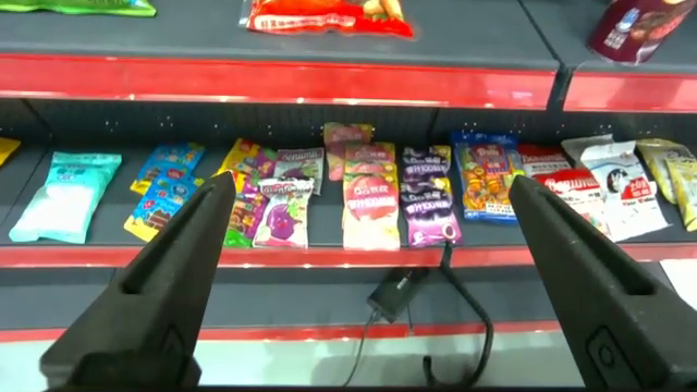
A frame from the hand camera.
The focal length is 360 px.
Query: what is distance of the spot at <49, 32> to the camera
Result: ~35.7cm
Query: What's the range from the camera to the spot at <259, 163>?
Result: ~80.1cm
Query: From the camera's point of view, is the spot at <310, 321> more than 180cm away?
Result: no
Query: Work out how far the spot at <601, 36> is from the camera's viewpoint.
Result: ~38.6cm
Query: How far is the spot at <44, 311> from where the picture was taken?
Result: ~99.6cm
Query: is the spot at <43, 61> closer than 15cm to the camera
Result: no
